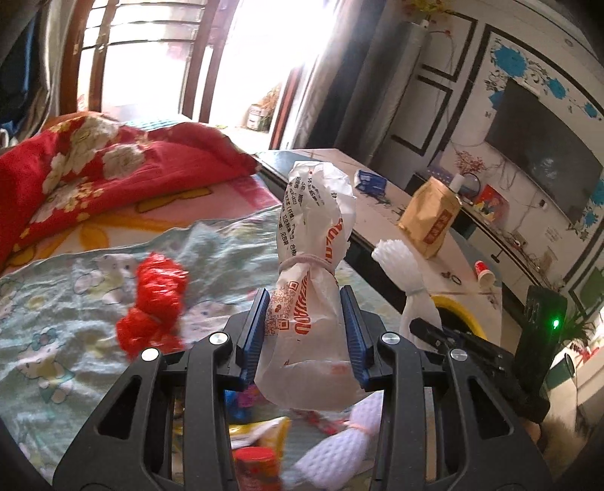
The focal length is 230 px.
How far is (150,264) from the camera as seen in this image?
226 mm

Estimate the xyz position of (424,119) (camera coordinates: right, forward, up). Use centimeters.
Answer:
(123.7, 188.7, 122.7)

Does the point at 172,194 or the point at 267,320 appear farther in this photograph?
the point at 172,194

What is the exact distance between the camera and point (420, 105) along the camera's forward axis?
184.3 cm

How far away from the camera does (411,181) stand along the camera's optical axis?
181.2cm

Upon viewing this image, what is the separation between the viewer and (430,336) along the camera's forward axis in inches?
7.26

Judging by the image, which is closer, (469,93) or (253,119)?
(469,93)

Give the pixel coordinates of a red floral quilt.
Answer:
[98, 166]

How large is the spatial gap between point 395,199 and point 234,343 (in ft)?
3.81

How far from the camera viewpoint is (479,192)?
1702 mm

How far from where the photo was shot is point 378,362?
68 millimetres

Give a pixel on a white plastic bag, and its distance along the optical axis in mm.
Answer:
(312, 287), 114 mm

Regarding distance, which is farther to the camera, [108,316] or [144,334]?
[108,316]

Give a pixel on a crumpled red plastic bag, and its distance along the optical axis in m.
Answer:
(153, 306), 0.187 m

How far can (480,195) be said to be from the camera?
1.69m

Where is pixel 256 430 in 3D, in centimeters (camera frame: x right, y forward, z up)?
(-4.1, 15.3, -16.8)

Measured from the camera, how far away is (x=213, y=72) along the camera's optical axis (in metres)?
1.17

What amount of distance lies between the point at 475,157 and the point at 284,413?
2.39 metres

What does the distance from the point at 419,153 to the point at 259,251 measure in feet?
7.58

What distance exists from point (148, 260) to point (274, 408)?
217 millimetres
